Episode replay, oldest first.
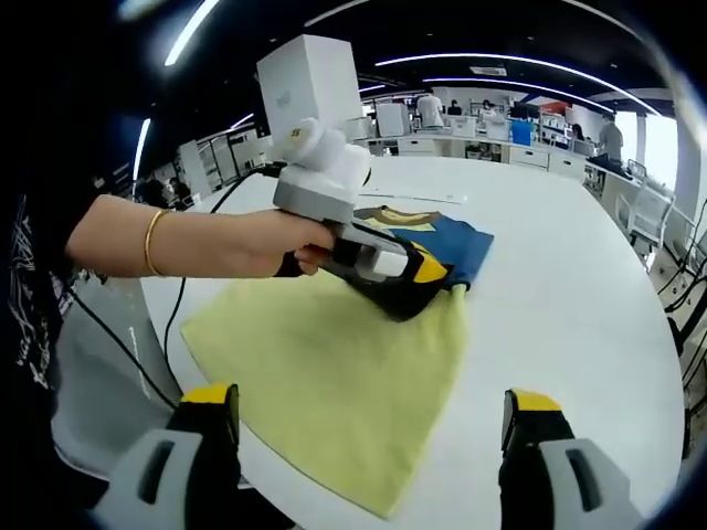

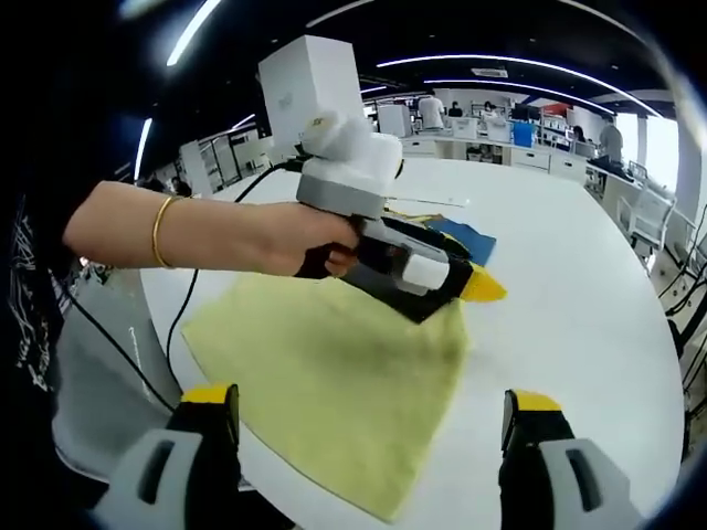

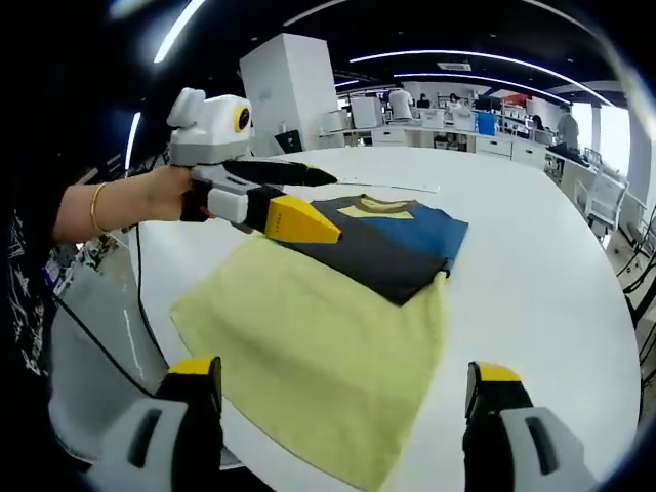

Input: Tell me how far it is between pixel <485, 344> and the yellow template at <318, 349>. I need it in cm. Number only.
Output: 16.7
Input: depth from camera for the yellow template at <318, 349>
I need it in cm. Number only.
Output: 20.1
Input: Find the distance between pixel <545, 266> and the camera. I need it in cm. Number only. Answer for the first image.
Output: 26.3
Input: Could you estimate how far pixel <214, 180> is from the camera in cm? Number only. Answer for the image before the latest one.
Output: 508.0
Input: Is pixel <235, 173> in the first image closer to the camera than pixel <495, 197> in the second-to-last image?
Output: no
